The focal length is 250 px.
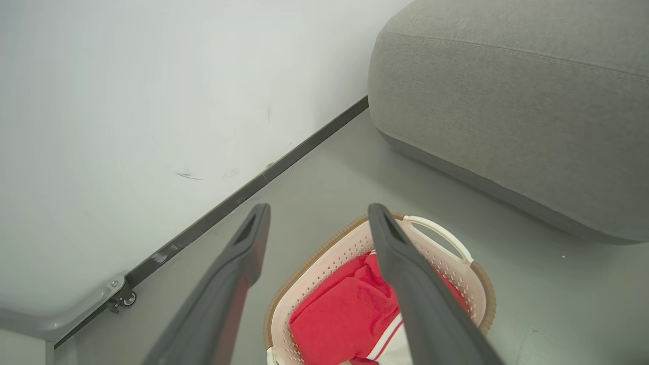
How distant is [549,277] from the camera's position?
0.449 metres

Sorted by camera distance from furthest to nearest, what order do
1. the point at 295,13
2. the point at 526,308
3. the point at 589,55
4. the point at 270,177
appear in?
the point at 270,177 > the point at 295,13 > the point at 526,308 > the point at 589,55

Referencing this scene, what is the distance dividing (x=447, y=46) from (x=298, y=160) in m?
0.546

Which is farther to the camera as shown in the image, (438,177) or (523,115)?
(438,177)

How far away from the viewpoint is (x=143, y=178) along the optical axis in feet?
1.880

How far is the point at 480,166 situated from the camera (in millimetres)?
468

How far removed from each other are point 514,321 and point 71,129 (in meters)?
0.905

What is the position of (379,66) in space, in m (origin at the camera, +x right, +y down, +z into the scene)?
(0.117, -0.275, 0.524)

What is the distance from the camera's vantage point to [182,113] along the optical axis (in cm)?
56.1

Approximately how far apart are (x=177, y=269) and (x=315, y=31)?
762 millimetres

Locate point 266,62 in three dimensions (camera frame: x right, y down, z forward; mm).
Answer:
(-149, -336, 622)

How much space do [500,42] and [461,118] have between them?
0.406 ft

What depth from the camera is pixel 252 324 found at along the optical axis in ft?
1.732

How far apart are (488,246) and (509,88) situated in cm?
31.9

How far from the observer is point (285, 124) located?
2.442ft

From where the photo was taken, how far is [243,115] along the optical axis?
0.652 meters

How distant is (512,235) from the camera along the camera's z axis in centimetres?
51.3

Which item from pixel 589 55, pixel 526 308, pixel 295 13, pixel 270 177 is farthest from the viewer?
pixel 270 177

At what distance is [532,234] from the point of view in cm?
50.4

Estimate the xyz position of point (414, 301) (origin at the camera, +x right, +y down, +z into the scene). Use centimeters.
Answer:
(2.3, 2.8, 6.3)

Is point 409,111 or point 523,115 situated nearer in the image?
point 523,115

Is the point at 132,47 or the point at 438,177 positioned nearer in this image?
the point at 132,47

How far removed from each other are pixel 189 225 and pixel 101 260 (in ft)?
0.722
